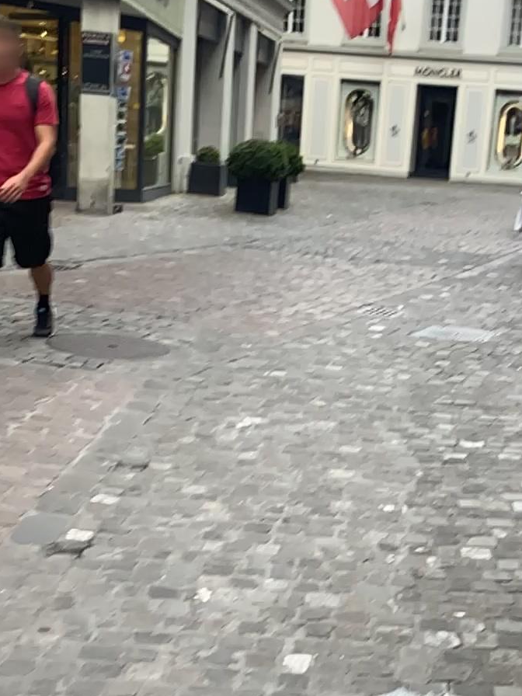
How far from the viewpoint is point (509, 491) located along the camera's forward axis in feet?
14.9

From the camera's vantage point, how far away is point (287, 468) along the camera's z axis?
471 centimetres

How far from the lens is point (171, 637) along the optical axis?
3263 mm

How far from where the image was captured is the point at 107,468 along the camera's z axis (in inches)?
182

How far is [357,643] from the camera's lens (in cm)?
324

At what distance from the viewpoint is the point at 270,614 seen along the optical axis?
3.43 meters
